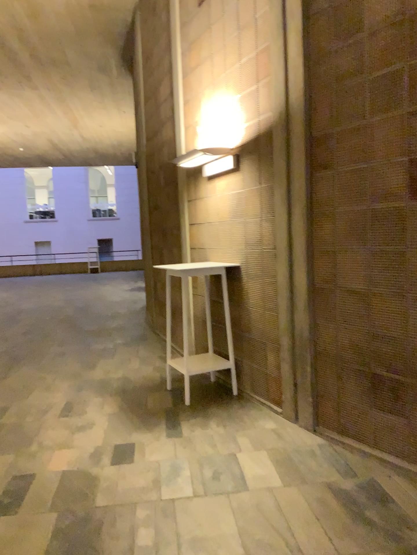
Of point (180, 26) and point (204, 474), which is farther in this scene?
point (180, 26)

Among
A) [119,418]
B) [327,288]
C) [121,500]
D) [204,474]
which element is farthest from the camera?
[119,418]

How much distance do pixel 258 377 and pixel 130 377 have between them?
1.43 metres

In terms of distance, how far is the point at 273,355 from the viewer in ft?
11.8

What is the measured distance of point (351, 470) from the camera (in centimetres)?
273

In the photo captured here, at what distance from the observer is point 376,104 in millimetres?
2664

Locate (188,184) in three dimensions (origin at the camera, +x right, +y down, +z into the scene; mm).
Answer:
(-199, -931, 4938)

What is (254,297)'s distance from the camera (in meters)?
3.81

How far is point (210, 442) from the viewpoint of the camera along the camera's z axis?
3.17m

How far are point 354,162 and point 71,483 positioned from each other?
2.56m

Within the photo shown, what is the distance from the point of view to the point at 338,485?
2.58m

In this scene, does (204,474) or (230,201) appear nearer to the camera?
(204,474)

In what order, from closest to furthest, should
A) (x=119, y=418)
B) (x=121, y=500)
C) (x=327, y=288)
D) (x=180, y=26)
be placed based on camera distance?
1. (x=121, y=500)
2. (x=327, y=288)
3. (x=119, y=418)
4. (x=180, y=26)

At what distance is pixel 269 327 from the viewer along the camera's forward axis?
364 centimetres

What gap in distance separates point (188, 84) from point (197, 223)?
4.62 feet

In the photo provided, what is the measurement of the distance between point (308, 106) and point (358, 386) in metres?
1.86

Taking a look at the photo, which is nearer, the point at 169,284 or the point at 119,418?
the point at 119,418

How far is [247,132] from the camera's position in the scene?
3656mm

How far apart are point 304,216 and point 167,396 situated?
1970 millimetres

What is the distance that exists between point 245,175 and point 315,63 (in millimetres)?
1054

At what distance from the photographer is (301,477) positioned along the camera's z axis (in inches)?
106

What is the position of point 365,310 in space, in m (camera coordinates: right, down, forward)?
(0.97, 0.24, 2.86)

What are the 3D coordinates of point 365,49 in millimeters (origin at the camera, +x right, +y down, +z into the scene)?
(914, -1290, 2691)
